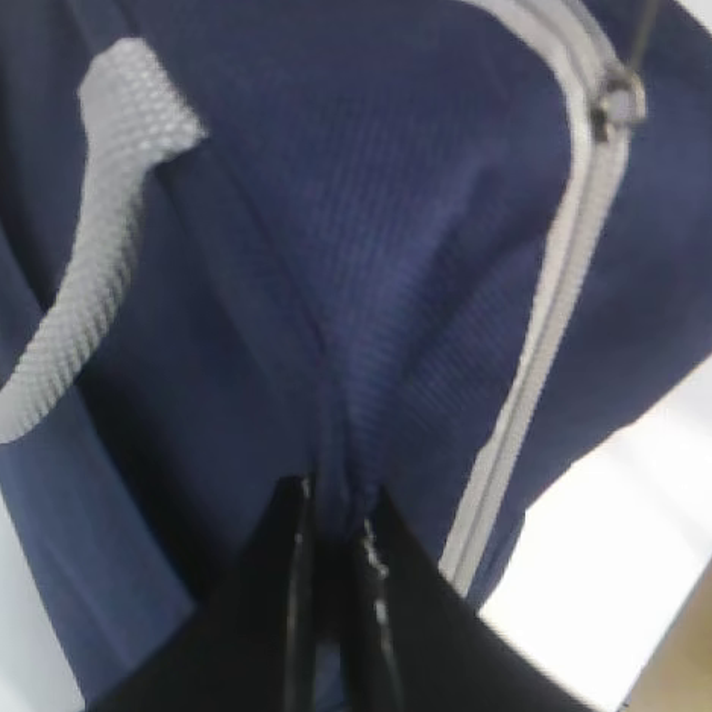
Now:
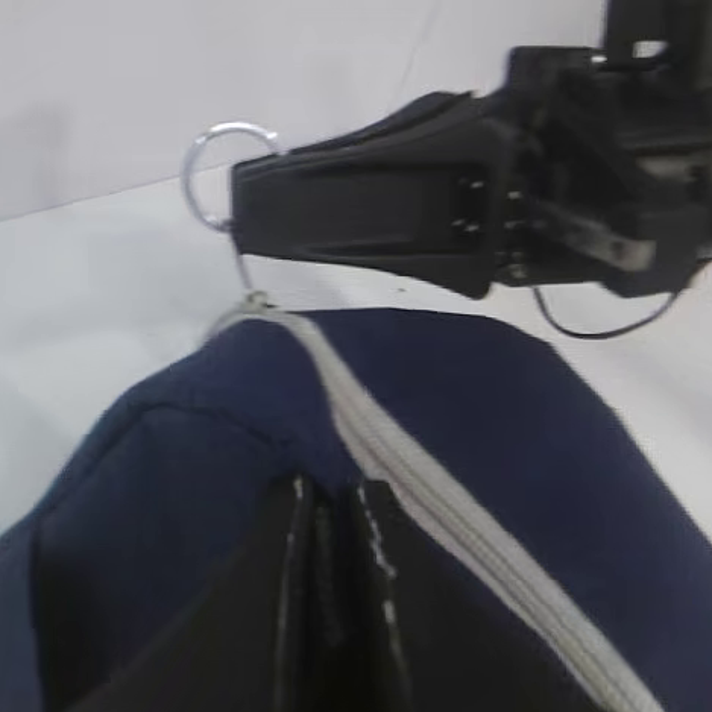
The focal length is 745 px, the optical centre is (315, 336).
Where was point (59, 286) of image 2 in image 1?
out of view
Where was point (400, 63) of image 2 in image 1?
out of view
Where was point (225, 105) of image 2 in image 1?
out of view
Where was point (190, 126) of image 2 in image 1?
out of view
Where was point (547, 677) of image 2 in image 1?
on the gripper
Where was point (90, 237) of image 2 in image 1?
out of view
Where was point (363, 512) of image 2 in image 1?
on the gripper
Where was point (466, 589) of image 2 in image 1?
on the gripper
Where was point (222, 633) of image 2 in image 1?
on the gripper
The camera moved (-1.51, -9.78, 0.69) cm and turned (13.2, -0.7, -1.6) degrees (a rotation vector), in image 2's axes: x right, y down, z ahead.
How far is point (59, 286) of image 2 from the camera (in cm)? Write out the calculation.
Same point in image 1: out of view, so can't triangulate
Estimated depth ≈ 46.9 cm
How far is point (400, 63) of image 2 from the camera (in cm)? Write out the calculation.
Same point in image 1: out of view, so can't triangulate
Estimated depth ≈ 64.7 cm
